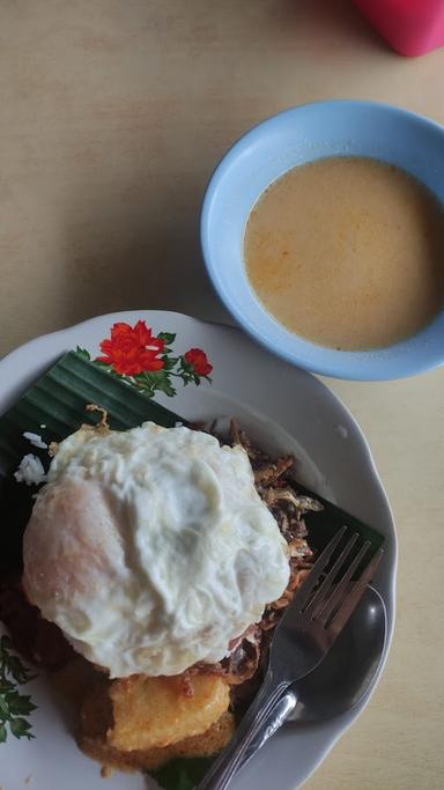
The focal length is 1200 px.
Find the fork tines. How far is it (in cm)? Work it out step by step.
Pixel: (335, 582)
Opposite edges: (313, 620), (359, 534)
Apparent span = √((359 - 313)² + (620 - 534)²) = 98 px
Real span ≈ 4.4 cm
Distance from the camera = focal length × real span / apparent span = 1200 × 4.4 / 98 = 53.9 cm
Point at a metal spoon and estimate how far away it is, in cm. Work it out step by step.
Pixel: (345, 665)
Opposite edges: (309, 721), (384, 604)
Apparent span = √((384 - 309)² + (721 - 604)²) = 139 px
Real span ≈ 6.3 cm
Distance from the camera = focal length × real span / apparent span = 1200 × 6.3 / 139 = 54.4 cm
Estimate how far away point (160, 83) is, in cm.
61.6
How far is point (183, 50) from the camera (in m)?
0.620
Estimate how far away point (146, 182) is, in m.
0.607
